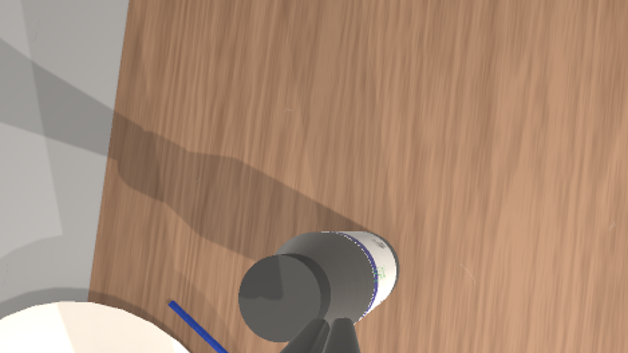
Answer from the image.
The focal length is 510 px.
The z-distance from the camera to the driver bit is 32.2cm.
Measured from the fingertips, the bottle is 3.7cm away.
The fingertips will meet pixel (431, 8) after a gripper-frame move of 4.4cm to the right, 14.6cm up and 18.5cm forward.
